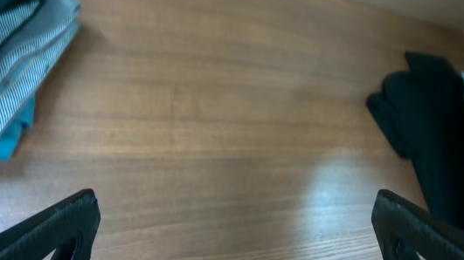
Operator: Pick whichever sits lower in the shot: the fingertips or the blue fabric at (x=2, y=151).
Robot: the fingertips
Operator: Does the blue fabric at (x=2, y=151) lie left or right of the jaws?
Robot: left
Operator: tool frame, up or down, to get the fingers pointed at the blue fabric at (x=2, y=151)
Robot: down
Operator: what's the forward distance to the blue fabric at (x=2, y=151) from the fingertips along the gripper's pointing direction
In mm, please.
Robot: approximately 164 mm
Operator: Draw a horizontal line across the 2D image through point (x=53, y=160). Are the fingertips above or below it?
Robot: below
